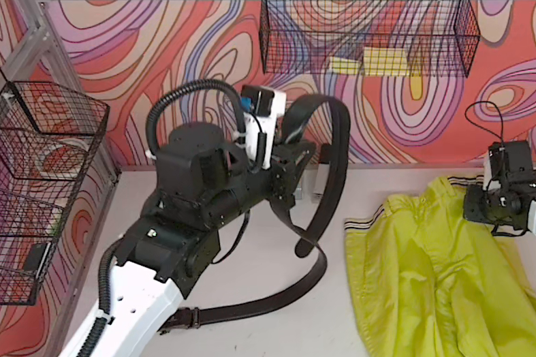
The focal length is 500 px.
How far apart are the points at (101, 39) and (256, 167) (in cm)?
62.1
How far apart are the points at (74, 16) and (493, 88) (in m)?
0.879
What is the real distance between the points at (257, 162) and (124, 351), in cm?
26.1
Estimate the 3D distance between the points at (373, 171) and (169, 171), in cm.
81.8
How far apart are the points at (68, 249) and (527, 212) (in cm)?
92.2
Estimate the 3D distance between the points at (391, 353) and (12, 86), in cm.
78.7
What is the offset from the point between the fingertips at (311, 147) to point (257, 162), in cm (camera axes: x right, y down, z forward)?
-6.2, 2.9, -7.7
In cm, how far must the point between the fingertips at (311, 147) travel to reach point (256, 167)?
11.0
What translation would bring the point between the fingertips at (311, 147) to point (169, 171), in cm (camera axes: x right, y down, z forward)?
-13.5, 4.9, -18.4
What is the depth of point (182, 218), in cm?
53.3
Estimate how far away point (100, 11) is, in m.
0.966
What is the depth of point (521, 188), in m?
0.719
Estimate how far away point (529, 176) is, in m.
0.778
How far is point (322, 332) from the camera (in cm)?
95.5
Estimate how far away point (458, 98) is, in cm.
113.7
